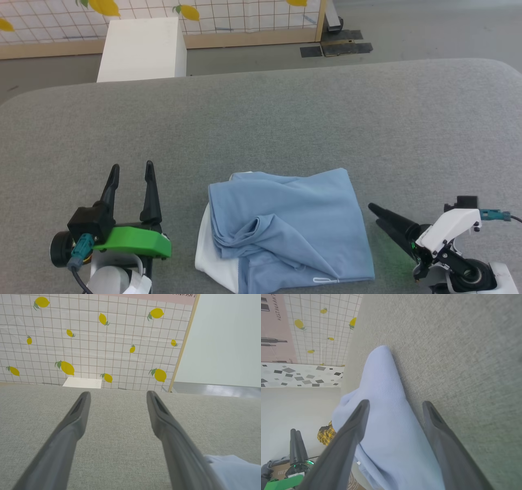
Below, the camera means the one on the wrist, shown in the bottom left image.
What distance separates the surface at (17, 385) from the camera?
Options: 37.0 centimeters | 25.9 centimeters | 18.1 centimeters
37.0 centimeters

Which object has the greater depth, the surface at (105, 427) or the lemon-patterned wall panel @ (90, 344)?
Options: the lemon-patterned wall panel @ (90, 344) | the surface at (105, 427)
the lemon-patterned wall panel @ (90, 344)

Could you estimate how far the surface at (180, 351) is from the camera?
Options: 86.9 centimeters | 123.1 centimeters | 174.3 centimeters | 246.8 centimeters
86.9 centimeters

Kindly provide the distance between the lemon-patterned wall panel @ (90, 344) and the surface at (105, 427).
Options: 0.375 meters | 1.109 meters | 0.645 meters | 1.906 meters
0.645 meters

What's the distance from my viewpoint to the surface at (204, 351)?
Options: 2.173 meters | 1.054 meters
1.054 meters

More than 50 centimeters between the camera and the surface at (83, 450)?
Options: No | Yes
No

